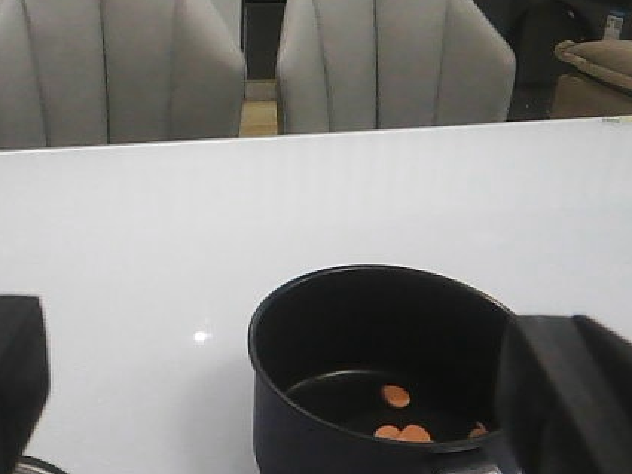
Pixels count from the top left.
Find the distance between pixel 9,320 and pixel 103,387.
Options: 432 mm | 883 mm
432 mm
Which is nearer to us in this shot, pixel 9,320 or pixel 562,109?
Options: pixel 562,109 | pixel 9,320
pixel 9,320
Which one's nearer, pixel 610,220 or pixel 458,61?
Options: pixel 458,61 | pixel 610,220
pixel 610,220
